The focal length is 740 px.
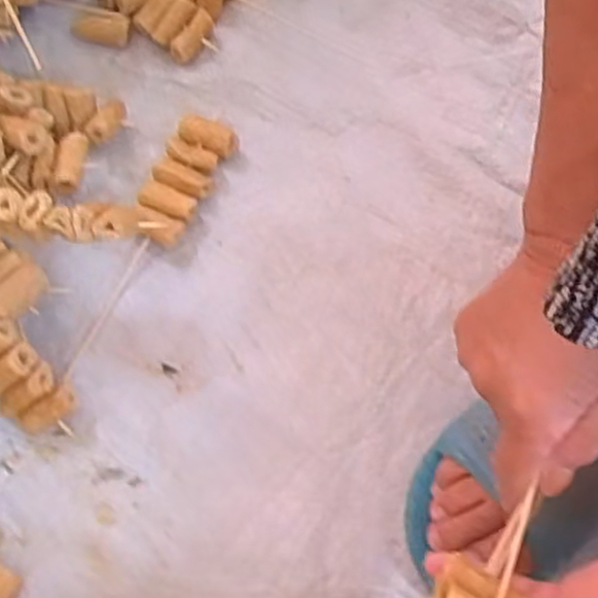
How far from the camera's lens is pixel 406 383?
467 millimetres

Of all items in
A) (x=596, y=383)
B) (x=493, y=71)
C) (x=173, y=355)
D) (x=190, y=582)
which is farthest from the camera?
(x=493, y=71)

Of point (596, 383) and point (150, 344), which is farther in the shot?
point (150, 344)

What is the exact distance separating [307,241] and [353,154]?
75 mm

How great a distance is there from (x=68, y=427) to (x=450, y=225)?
282 millimetres

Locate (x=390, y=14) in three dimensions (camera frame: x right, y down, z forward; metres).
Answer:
(0.069, -0.215, 0.556)

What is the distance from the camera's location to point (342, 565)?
1.396 ft

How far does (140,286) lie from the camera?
1.615ft

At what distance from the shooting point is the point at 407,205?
0.512 m

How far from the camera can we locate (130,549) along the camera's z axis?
42.6 centimetres

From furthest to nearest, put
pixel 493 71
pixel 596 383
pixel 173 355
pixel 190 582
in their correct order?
pixel 493 71
pixel 173 355
pixel 190 582
pixel 596 383

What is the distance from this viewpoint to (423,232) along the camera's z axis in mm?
506

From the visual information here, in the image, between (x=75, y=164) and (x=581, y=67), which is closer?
(x=581, y=67)

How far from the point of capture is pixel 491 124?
534mm

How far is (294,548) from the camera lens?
42.6 centimetres

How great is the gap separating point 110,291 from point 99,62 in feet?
0.622

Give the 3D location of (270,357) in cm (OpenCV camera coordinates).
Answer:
(-1.8, 3.7, 47.2)

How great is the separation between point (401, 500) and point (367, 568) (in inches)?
1.71

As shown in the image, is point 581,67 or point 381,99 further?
point 381,99

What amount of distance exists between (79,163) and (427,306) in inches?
9.75

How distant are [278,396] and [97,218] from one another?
154mm

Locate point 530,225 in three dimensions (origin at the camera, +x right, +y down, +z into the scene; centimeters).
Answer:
(10.5, -3.3, 33.6)

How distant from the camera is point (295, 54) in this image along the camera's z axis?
1.837 ft
